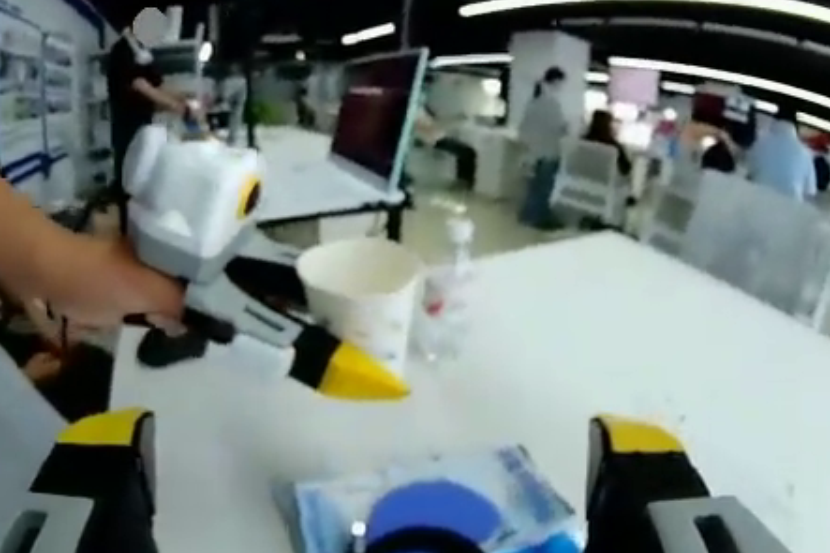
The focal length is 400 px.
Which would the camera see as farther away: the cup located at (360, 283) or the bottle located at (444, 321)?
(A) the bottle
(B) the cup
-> (A) the bottle
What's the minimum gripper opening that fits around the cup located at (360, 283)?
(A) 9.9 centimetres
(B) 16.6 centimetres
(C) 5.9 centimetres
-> (C) 5.9 centimetres
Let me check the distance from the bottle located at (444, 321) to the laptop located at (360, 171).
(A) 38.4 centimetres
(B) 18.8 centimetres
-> (A) 38.4 centimetres
